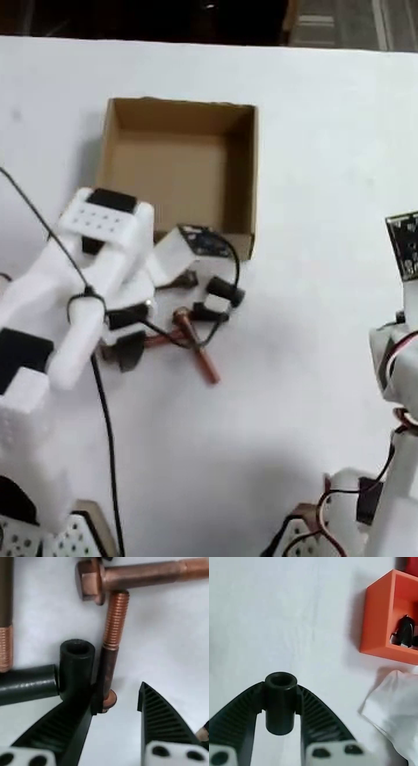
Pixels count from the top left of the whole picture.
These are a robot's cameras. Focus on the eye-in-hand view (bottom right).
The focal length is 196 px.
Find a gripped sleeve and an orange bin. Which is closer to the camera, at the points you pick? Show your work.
Gripped sleeve: pixel (281, 707), depth ~ 12.1 cm
Orange bin: pixel (387, 613), depth ~ 23.6 cm
Comparison: 12.1 < 23.6
Answer: gripped sleeve
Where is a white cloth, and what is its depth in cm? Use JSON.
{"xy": [395, 700], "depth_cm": 26.1}
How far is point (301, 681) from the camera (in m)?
0.249
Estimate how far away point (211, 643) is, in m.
0.230
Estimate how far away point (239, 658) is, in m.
0.235
